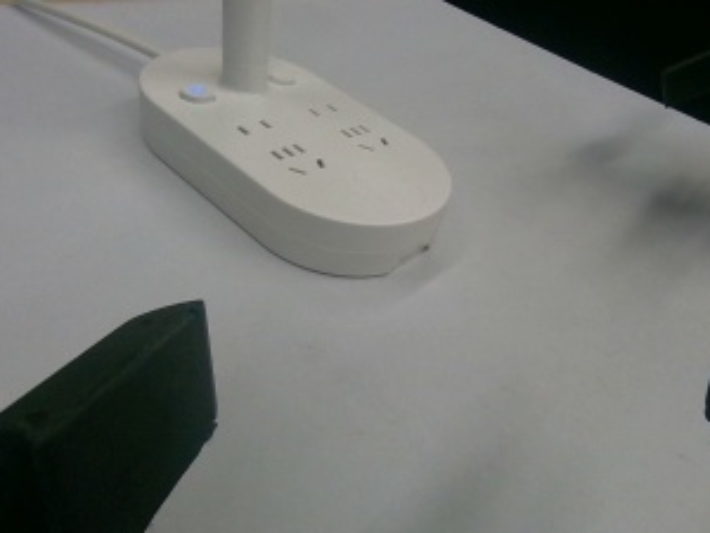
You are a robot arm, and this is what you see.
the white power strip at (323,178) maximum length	16.9 cm
